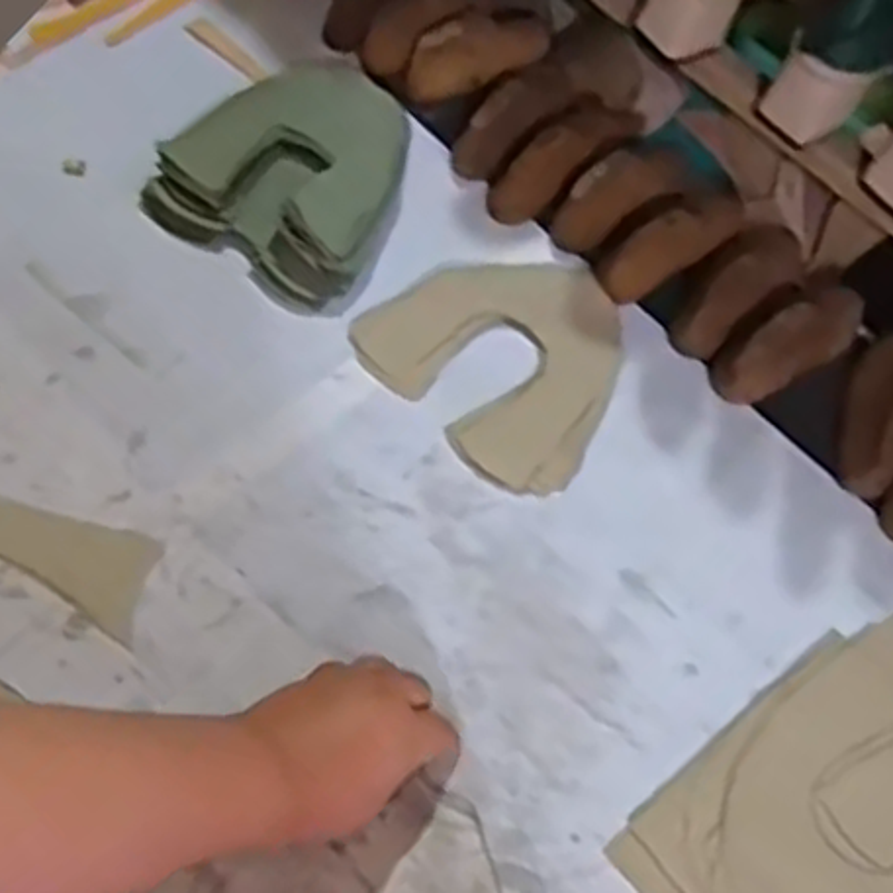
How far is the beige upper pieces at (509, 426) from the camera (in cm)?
81.8
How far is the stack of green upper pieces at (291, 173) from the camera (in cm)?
87.1
